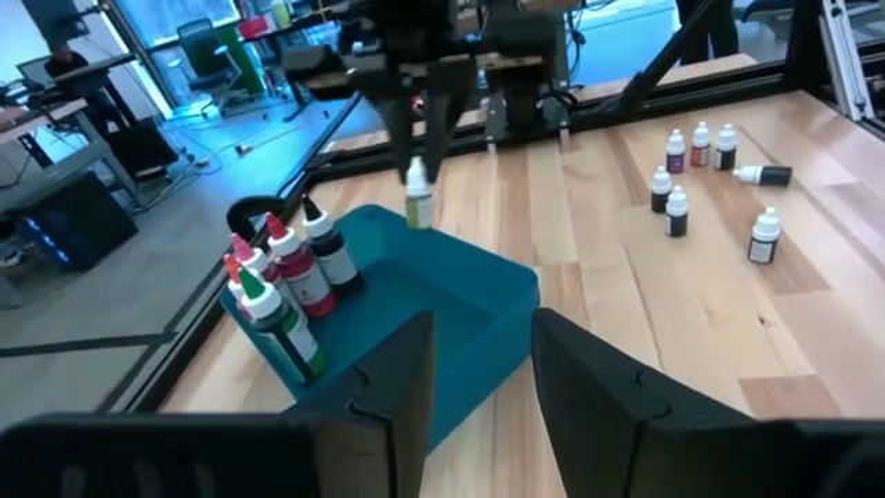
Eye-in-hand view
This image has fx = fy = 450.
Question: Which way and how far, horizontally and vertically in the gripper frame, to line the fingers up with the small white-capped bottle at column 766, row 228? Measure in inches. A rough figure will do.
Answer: Right 10 inches and down 2 inches

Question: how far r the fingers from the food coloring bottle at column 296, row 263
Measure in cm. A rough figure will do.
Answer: Around 35 centimetres

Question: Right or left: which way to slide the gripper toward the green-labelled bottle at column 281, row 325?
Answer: Left

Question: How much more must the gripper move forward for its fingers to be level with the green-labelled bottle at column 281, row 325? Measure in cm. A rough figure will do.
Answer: Around 22 centimetres

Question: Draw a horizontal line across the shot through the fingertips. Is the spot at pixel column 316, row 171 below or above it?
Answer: Above

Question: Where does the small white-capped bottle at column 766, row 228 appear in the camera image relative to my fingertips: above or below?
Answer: Above

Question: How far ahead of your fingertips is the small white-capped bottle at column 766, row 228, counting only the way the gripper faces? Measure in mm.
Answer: Around 242 millimetres

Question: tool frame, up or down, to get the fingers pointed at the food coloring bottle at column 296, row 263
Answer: Down

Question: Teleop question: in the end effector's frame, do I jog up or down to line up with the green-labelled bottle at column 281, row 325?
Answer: Down

